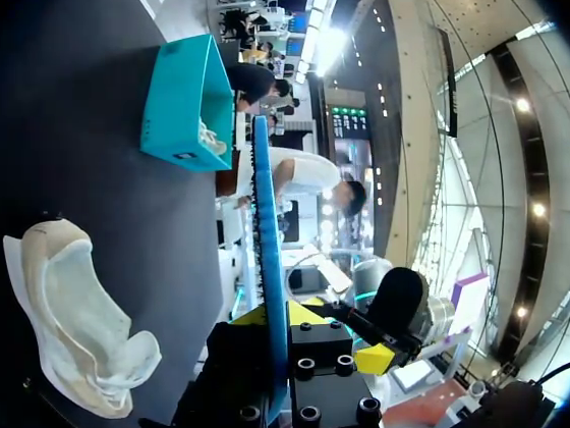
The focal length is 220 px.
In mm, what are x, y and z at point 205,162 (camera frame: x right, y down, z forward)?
(-230, -149, 580)

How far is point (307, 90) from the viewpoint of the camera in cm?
658.9

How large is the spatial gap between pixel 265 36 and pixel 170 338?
6.752 metres

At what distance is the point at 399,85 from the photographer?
463.1cm

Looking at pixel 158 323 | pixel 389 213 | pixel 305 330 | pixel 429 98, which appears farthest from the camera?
pixel 389 213

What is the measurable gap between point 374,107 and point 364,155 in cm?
165.5

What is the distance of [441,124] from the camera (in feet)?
13.939

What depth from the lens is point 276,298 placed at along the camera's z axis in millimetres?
70

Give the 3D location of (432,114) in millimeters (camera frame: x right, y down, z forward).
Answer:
(3940, -2680, 4328)

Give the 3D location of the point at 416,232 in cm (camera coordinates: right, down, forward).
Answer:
(372.2, 51.0, 525.6)

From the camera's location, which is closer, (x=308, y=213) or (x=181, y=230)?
(x=181, y=230)

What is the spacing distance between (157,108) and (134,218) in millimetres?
236

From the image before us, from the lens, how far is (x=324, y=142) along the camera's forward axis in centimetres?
655.7

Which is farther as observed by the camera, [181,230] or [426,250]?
[426,250]

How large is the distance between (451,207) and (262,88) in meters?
5.370

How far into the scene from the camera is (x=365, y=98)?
20.440ft

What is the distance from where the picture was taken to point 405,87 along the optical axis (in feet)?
14.508

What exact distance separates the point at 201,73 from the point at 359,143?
6885mm

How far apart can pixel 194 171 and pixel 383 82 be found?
6824 mm

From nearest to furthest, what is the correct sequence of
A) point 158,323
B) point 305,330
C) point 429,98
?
1. point 305,330
2. point 158,323
3. point 429,98

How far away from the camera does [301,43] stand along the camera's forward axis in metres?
5.221

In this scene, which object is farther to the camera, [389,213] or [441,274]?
[389,213]

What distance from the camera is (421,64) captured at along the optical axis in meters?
3.988
